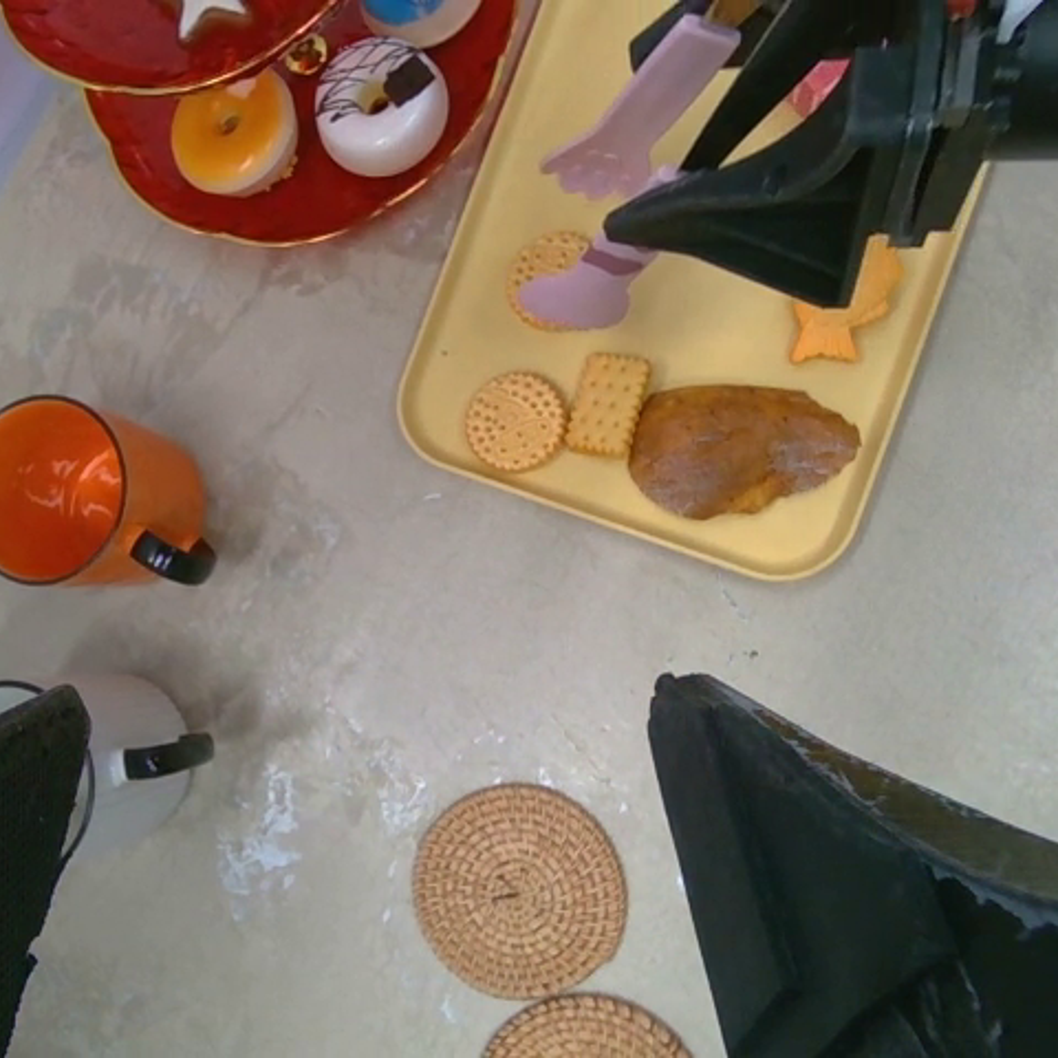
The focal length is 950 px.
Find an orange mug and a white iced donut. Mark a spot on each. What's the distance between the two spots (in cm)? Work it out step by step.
Orange mug: at (78, 486), depth: about 48.9 cm
White iced donut: at (382, 100), depth: about 46.1 cm
Gap across the image: about 24.5 cm
Depth gap = 48.9 - 46.1 = 2.8 cm
Distance = sqrt(gap across the image^2 + depth gap^2) = sqrt(24.5^2 + 2.8^2) = 24.7 cm
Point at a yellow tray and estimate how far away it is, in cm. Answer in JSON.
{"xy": [708, 325], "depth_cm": 44.4}
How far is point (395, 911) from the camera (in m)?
0.459
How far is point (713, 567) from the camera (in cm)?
43.8
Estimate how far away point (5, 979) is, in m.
0.117
